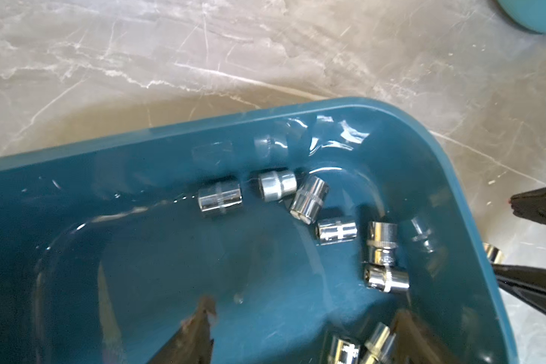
Question: right shift needed to reach the shiny socket seen at x=344, y=351? (yes/no)
Answer: Yes.

Question: Does the robot need to move its hand up or down, as its camera sees things, to point at the shiny socket seen at x=344, y=351?
Answer: down

Question: How far up or down in the gripper frame must the TCP shift to be aligned with the short socket seen at x=306, y=206? Answer in cm.
Answer: up 0.3

Question: Distance between end-effector fingertips and the chrome socket seen at x=334, y=229? Answer in cm. Leave out the unit.
Answer: 7.5

